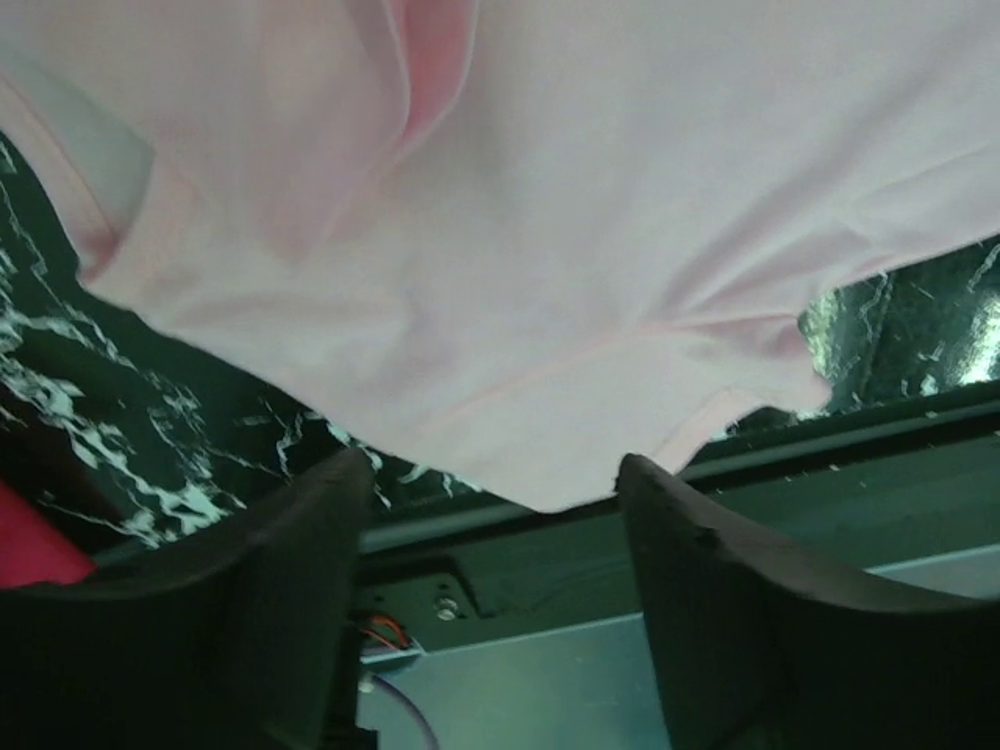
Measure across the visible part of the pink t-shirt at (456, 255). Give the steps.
Real size: about 31.2 cm
Opposite edges: (80, 255), (932, 255)
Apparent size = 932 - 80 = 852 px
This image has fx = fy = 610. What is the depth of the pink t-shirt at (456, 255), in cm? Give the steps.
Distance = focal length * real size / apparent size = 610 * 31.2 / 852 = 22.3 cm
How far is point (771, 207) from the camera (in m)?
0.217
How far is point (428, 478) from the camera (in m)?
0.306
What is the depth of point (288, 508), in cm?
10.1
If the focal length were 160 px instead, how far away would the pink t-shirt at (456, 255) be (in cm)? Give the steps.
Distance = focal length * real size / apparent size = 160 * 31.2 / 852 = 5.9 cm
